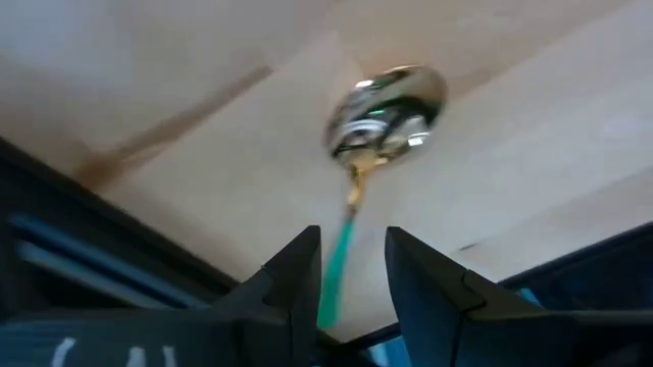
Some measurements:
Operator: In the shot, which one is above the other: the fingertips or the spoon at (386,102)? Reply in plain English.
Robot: In the shot, the spoon at (386,102) is above the fingertips.
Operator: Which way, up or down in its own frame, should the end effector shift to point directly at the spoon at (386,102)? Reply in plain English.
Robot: In the gripper's frame, pointing straight at the spoon at (386,102) requires the gripper to move up.
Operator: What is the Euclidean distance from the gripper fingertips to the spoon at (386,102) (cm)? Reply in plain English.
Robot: The straight-line distance between the gripper tips and the spoon at (386,102) is 6.3cm.
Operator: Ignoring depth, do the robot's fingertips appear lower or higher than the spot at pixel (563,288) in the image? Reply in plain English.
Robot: The robot's fingertips are higher in the image.
